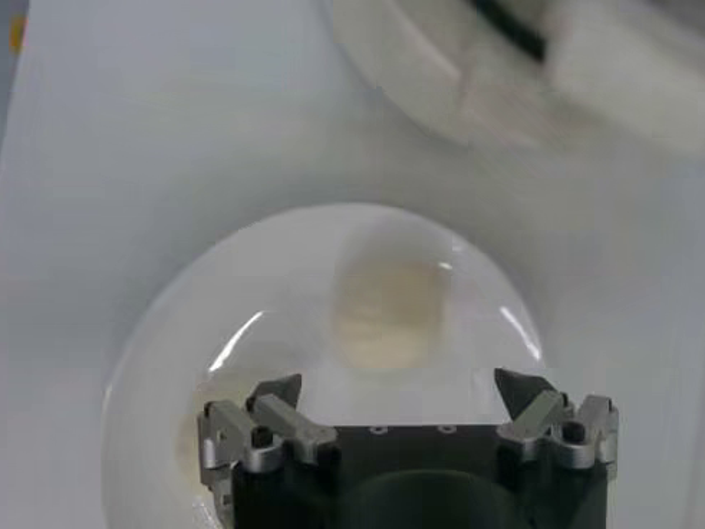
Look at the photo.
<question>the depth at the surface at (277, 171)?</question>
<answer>Close to 0.328 m.</answer>
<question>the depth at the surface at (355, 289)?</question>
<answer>Close to 0.330 m.</answer>
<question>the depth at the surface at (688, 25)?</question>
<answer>Close to 0.161 m.</answer>
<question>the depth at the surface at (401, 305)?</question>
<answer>Close to 0.339 m.</answer>
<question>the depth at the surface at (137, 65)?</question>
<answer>Close to 0.308 m.</answer>
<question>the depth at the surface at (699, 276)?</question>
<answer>Close to 0.420 m.</answer>
